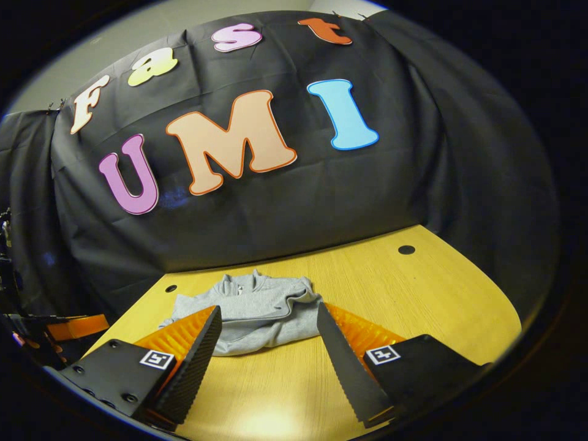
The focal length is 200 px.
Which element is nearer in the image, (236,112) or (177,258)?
(236,112)

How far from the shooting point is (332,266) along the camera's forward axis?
59.0 cm

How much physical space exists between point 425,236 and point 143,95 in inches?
48.15

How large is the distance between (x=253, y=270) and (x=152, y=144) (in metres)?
0.64

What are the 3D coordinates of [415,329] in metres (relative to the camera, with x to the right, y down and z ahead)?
(0.250, 0.234, 0.275)

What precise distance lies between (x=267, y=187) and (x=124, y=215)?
607mm

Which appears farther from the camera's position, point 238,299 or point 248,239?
point 248,239

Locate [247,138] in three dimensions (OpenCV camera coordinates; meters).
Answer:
(-0.142, -0.300, 0.572)

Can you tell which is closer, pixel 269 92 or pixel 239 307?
pixel 239 307

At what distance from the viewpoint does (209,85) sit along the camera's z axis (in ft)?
1.64

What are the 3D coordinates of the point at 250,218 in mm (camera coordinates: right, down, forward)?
(-147, -9, 654)

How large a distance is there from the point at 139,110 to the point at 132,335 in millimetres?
916

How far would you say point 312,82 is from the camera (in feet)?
1.77

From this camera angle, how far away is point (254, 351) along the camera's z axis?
314 mm

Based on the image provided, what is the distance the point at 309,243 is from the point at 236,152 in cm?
42.9

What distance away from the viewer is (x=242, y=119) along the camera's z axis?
55.0 centimetres

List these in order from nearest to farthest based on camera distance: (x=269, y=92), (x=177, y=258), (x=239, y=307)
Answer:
(x=239, y=307) → (x=269, y=92) → (x=177, y=258)

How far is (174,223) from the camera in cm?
62.8

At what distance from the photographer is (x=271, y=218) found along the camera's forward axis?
65.9 cm

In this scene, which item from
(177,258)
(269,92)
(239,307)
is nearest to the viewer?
(239,307)

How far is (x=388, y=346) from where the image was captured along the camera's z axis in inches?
2.86

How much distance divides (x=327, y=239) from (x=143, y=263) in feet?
2.62

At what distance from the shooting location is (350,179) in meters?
0.63
